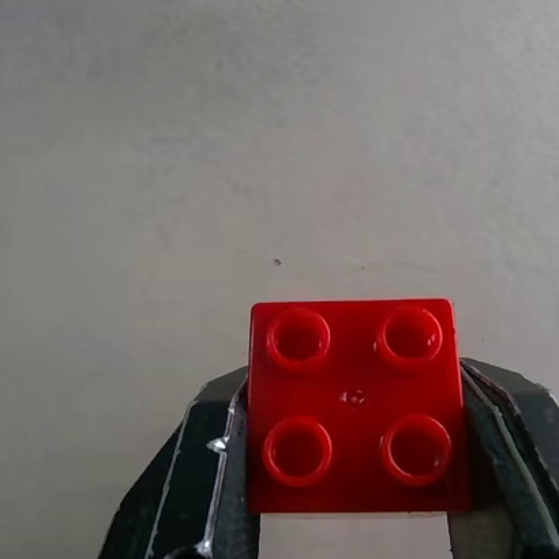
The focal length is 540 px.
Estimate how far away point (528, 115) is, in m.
0.182
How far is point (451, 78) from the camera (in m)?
0.192
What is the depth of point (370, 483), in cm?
7.4
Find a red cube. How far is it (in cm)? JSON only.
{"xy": [355, 387], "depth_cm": 7.8}
